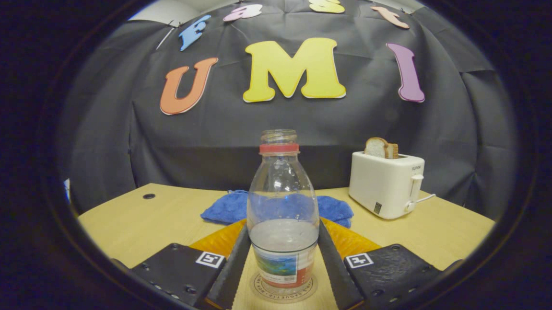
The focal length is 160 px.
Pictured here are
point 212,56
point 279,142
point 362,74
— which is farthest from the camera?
point 212,56

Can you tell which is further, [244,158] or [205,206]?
[244,158]

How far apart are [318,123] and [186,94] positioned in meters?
0.592

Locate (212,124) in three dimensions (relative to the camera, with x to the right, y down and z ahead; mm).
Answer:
(-245, -130, 550)

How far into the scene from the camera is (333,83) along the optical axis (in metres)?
0.449

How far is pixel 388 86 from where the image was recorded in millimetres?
392

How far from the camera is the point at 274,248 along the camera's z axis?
0.097 m

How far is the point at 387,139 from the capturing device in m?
0.450

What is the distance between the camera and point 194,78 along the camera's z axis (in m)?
0.563

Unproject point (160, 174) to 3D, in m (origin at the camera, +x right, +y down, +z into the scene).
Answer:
(-0.603, 0.117, 0.631)

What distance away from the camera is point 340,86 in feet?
1.460

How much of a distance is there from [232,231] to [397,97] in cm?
63.2

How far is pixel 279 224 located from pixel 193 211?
385mm

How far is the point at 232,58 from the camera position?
0.526 m

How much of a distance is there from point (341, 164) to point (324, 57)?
0.457 metres

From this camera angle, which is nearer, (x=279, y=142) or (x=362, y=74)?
(x=279, y=142)

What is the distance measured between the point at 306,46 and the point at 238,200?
2.139 feet

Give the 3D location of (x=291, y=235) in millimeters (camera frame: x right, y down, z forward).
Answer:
(10, 66, 99)

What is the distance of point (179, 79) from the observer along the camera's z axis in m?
0.577

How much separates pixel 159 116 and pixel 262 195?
2.623ft

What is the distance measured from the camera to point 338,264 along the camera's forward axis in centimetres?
6.3

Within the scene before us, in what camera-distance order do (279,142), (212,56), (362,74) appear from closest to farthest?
(279,142) → (362,74) → (212,56)

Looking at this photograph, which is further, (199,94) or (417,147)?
(199,94)
